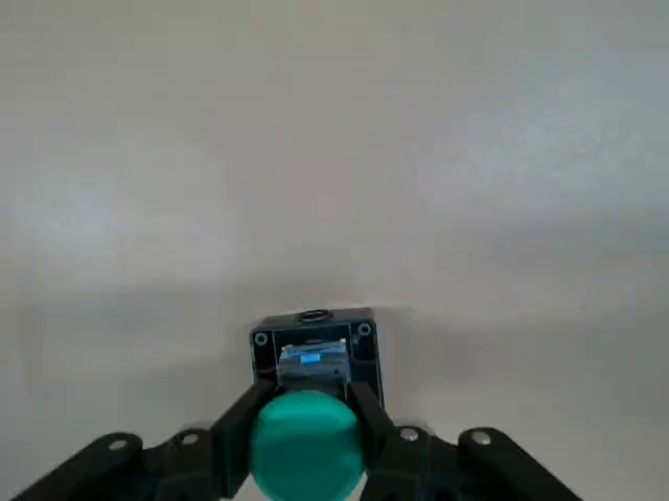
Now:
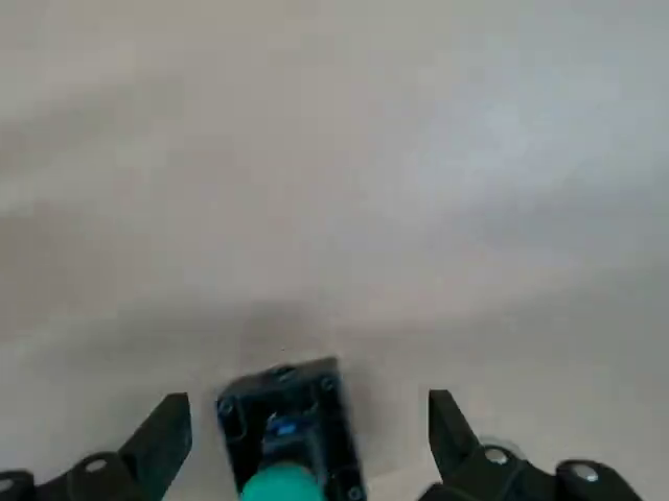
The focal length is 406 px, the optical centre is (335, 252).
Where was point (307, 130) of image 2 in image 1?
[374, 78]
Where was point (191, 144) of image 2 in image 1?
[255, 77]
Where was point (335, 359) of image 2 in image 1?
[370, 310]
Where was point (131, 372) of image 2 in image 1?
[165, 296]
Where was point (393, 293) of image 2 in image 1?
[436, 253]
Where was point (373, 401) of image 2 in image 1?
[401, 357]
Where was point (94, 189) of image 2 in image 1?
[152, 110]
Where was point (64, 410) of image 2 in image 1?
[95, 325]
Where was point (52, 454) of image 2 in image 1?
[80, 366]
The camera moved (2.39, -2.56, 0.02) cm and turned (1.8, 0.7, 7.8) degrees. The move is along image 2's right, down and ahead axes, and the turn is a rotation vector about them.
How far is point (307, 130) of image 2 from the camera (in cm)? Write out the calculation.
Same point in image 1: (374, 78)
Lens distortion: small
Without the rotation = (374, 78) rotated by (-1.8, -0.7, -7.8) degrees = (346, 90)
Parallax in y = 90 - 130 = -40 px
Pixels from centre = 90 - 252 = -162 px
Depth = (focal length * move down - pixels from centre * move ahead) / parallax = (406 * (-2.56) - (-162) * 0.02) / (-40) = (-1039.36 - (-3.24)) / (-40) = -1036.12 / (-40) = 25.9 cm
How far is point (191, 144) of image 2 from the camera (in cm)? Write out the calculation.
Same point in image 1: (255, 77)
Lens distortion: small
Without the rotation = (255, 77) rotated by (-1.8, -0.7, -7.8) degrees = (229, 104)
Parallax in y = 104 - 144 = -40 px
Pixels from centre = 104 - 252 = -148 px
Depth = (focal length * move down - pixels from centre * move ahead) / parallax = (406 * (-2.56) - (-148) * 0.02) / (-40) = (-1039.36 - (-2.96)) / (-40) = -1036.4 / (-40) = 25.9 cm
